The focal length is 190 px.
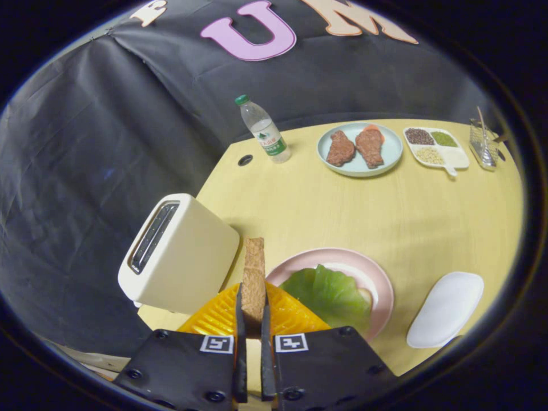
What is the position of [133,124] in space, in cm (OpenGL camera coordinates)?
(-54.3, 38.3, -52.1)

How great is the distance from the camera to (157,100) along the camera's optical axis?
555mm

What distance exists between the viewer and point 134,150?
1.814ft

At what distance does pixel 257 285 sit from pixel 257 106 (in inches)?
16.64

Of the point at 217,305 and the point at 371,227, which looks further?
the point at 371,227

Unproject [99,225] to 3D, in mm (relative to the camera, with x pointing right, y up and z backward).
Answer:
(-635, -78, -459)

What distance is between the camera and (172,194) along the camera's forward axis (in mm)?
305

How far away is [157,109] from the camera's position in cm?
57.2

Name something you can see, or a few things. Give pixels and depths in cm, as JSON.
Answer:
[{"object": "toaster", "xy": [178, 254], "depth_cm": 24.1}, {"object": "tabletop", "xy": [318, 211], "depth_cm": 35.3}, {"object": "pink plate", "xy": [385, 285], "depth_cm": 20.1}]

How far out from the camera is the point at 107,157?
46.9 centimetres

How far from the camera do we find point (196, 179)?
795mm

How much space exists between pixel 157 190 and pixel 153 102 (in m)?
0.45

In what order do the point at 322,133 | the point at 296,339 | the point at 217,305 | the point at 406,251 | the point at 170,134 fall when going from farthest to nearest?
1. the point at 170,134
2. the point at 322,133
3. the point at 406,251
4. the point at 217,305
5. the point at 296,339

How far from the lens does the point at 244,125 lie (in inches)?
28.14

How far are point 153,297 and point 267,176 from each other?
0.41 m

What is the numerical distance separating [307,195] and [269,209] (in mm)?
89

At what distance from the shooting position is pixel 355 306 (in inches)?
7.51

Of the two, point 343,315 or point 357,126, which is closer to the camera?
point 343,315
